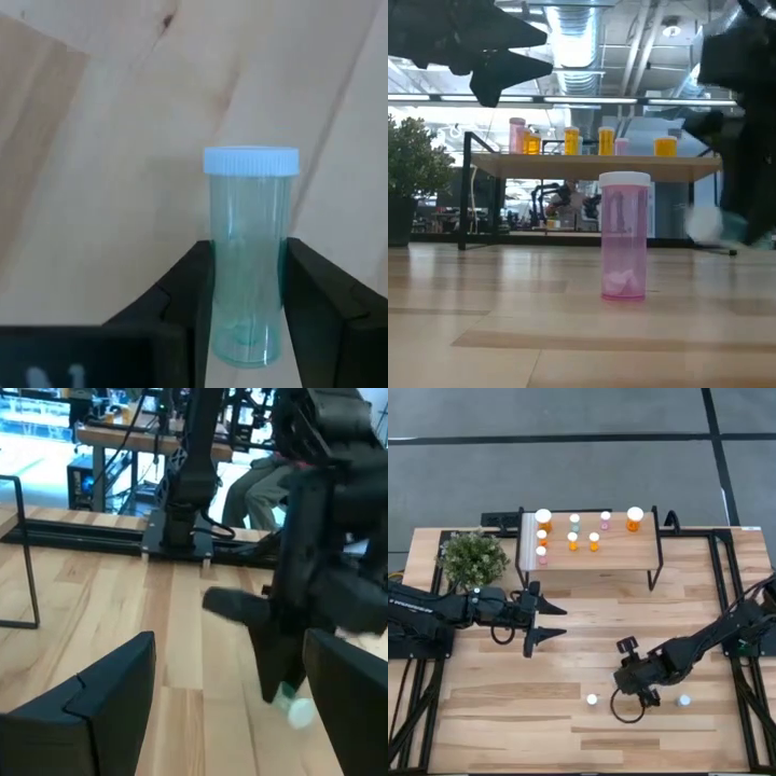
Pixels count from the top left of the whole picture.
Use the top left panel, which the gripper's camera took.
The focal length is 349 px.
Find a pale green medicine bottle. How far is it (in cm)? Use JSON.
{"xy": [250, 259], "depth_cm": 9.7}
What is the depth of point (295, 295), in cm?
8.6
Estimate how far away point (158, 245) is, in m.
0.123
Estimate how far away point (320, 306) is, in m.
0.072
